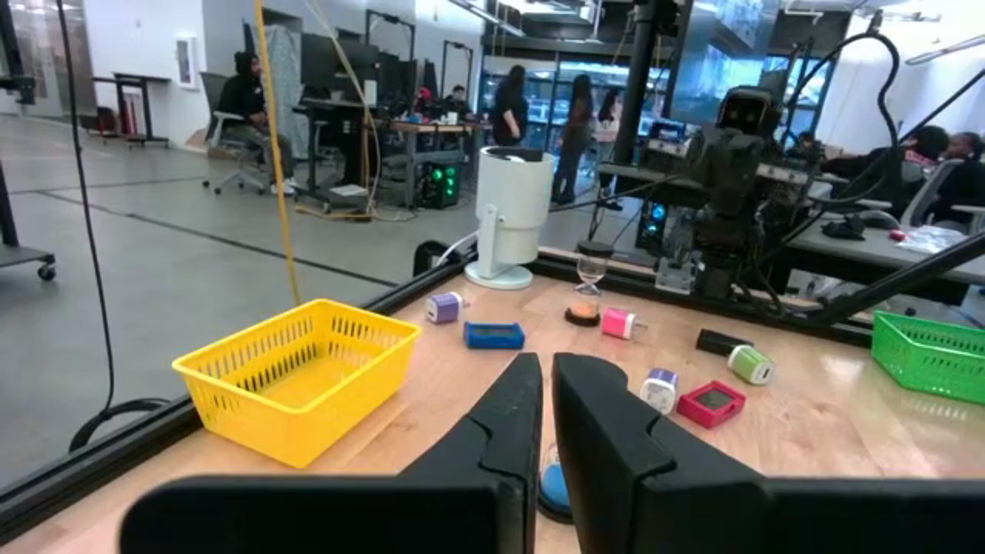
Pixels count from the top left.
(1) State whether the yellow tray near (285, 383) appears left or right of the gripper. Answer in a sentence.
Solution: Compared with the jaws, the yellow tray is off to the left.
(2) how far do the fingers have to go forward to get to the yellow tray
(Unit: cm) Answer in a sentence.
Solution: Looking down the gripper's axis, the fingertips are behind the yellow tray by 26.4 cm.
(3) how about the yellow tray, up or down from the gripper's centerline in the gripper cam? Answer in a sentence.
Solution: Seen from the hand camera, aiming at the yellow tray calls for a shift down.
